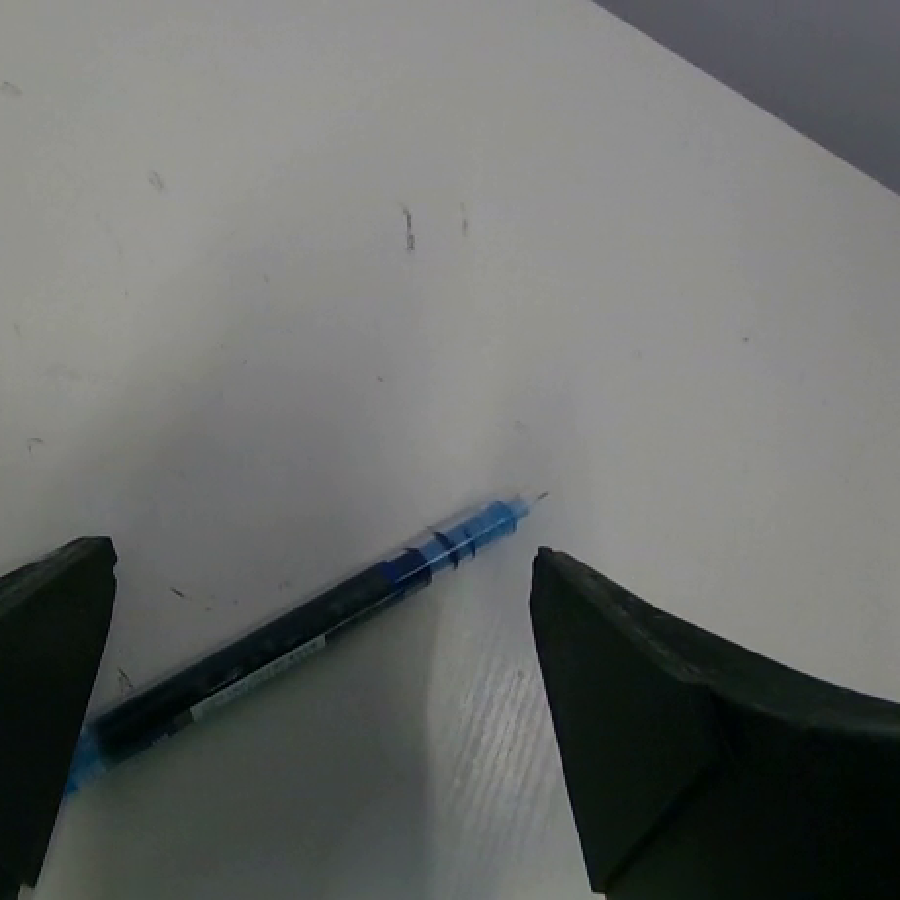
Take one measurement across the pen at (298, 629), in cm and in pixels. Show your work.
Real span ≈ 1.0 cm
Opposite edges: (287, 610), (312, 654)
Span in pixels = sqrt((312 - 287)^2 + (654 - 610)^2) = 51 px
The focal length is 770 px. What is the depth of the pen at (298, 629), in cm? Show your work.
Distance from the camera = focal length * real span / span in pixels = 770 * 1.0 / 51 = 15.1 cm
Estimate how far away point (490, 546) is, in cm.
17.7
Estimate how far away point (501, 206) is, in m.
0.21
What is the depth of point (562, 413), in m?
0.19
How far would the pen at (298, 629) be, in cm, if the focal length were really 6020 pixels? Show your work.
Distance from the camera = focal length * real span / span in pixels = 6020 * 1.0 / 51 = 118.0 cm
